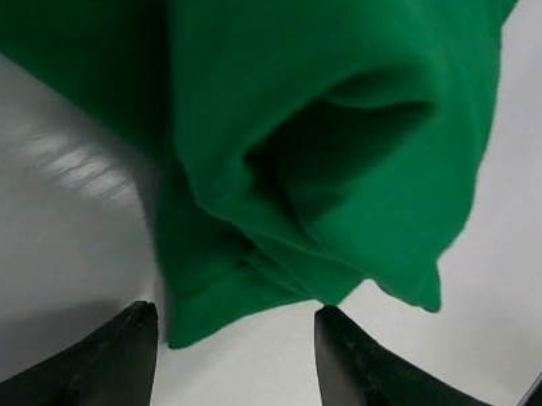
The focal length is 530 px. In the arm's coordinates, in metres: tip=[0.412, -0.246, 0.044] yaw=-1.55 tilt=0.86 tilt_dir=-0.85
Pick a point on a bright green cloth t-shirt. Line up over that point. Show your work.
Bright green cloth t-shirt: pixel (302, 66)
Where the gripper would land: (190, 282)
Offset right in the image ≈ -0.031 m, ignoring height (the point only appears right of the landing spot because of the viewpoint)
Offset up in the image ≈ 0.068 m
Image right, in the arm's axes = (cos(yaw), sin(yaw)) = (cos(-1.55), sin(-1.55)) = (0.021, -1.000)
Image up, in the arm's axes = (-sin(yaw), cos(yaw)) = (1.000, 0.021)
Move = offset right × image right + offset up × image up = -0.031 × (0.021, -1.000) + 0.068 × (1.000, 0.021) = (0.067, 0.032) m
Target = tip + move = (0.412, -0.246) + (0.067, 0.032) = (0.479, -0.214) m
Distance to move = √(0.067² + 0.032²) = 0.074 m
Lined up to begin with (within 0.02 m)? 0.074 ≥ 0.02, so no
